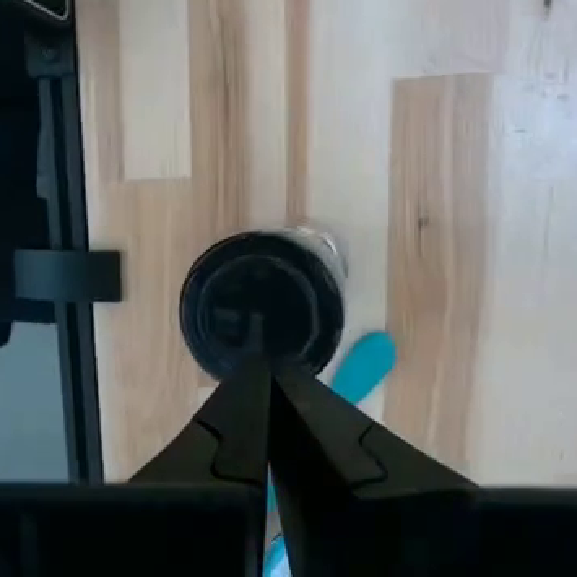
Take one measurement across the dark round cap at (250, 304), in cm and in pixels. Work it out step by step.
Actual span ≈ 4.2 cm
Opposite edges: (181, 309), (340, 299)
Apparent span = sqrt((340 - 181)^2 + (309 - 299)^2) = 159 px
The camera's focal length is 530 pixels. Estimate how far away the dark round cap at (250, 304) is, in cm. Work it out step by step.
Distance from the camera = focal length * actual span / apparent span = 530 * 4.2 / 159 = 14.0 cm
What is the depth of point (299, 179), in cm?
23.2
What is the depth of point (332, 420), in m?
0.074
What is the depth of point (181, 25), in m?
0.234
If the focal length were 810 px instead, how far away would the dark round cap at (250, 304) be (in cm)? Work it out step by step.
Distance from the camera = focal length * actual span / apparent span = 810 * 4.2 / 159 = 21.4 cm
